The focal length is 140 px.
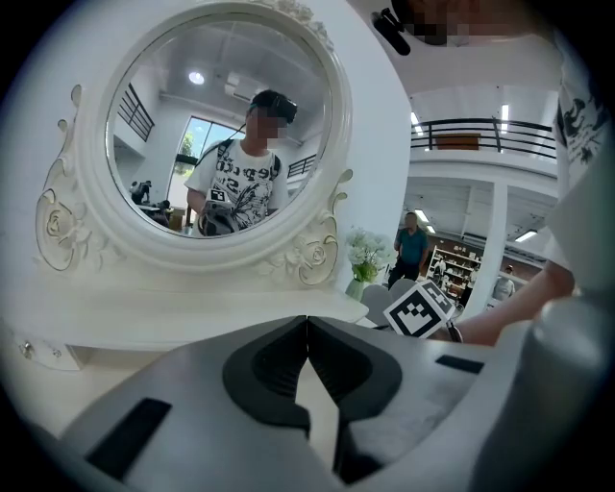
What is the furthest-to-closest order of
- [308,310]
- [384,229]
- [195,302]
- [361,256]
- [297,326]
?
1. [384,229]
2. [361,256]
3. [308,310]
4. [195,302]
5. [297,326]

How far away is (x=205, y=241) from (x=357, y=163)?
0.444m

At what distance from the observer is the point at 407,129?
2.138 ft

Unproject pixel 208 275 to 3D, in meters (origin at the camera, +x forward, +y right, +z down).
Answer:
(0.219, -0.171, 0.051)

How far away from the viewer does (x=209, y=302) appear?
0.215 meters

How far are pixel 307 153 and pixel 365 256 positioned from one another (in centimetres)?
28.3

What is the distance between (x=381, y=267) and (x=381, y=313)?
50.6 centimetres

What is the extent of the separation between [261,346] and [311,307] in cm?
24.9

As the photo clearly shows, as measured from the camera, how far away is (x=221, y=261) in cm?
21.8

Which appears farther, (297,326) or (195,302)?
(195,302)

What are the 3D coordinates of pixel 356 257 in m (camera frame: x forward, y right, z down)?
(0.345, 0.121, 0.028)

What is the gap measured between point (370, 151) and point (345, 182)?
0.728ft

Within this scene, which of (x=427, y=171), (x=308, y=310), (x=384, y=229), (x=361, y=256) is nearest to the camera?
(x=308, y=310)

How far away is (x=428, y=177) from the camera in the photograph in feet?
6.578

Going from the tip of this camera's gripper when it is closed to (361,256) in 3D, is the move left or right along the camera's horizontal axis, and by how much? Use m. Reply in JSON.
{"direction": "right", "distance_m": 0.126}

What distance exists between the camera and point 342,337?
0.072m

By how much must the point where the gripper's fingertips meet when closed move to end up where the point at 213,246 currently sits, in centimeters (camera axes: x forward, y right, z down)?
(9.8, -15.7, -5.2)

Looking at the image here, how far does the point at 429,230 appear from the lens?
3.511 meters

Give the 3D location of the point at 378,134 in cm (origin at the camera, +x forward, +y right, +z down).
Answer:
(43.7, 26.6, -42.3)

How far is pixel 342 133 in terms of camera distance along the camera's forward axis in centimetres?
28.9

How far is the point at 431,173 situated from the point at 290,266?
3.042 m

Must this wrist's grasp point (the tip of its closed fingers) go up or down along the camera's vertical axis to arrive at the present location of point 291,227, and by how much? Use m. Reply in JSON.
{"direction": "up", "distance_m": 0.089}

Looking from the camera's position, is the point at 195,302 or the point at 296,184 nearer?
the point at 195,302

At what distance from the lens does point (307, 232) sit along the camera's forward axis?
1.037 ft

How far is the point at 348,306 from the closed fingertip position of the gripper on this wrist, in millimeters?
251

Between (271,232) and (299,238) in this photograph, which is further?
(299,238)

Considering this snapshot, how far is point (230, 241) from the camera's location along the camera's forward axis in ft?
0.731
